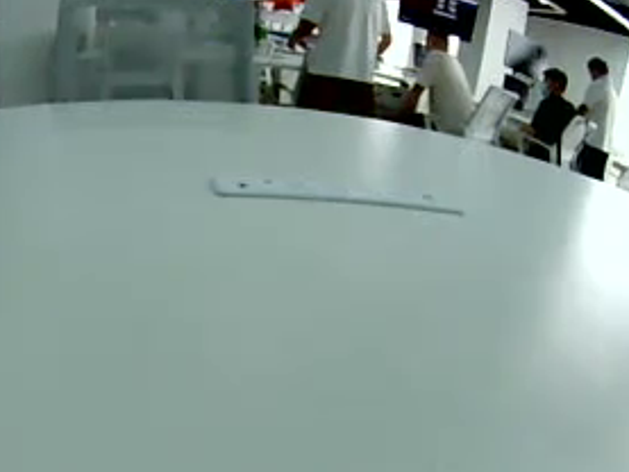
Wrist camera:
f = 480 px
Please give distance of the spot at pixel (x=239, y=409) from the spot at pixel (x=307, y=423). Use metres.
The distance is about 0.032 m.
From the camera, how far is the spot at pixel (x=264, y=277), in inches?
12.9 in.
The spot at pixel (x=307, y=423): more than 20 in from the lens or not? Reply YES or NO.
NO
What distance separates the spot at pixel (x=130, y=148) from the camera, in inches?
Roughly 22.9 in from the viewpoint.
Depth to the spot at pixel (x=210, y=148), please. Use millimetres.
Roughly 628 mm from the viewpoint.
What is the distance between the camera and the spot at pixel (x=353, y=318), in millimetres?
About 300 mm from the camera.
